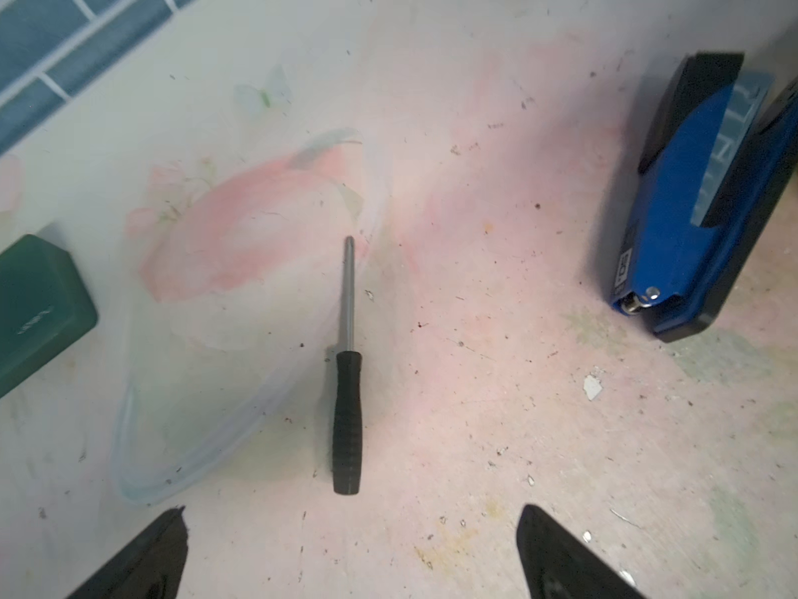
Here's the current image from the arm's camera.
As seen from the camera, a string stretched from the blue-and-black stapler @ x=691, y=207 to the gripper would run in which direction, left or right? left
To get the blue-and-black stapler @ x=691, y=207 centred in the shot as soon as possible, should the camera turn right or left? right
